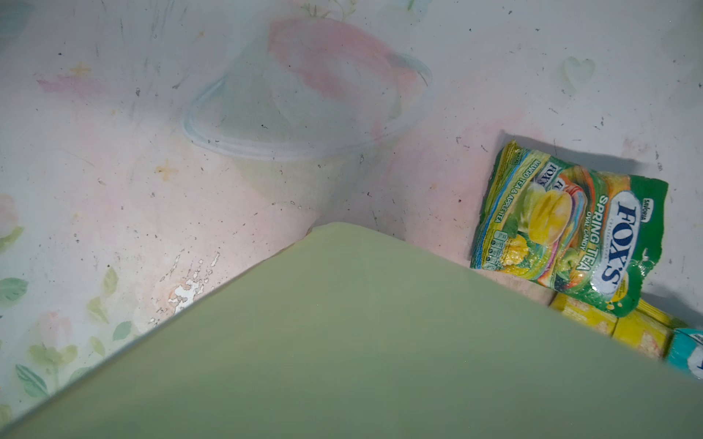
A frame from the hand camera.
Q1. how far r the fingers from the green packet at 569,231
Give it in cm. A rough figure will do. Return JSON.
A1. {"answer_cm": 26}

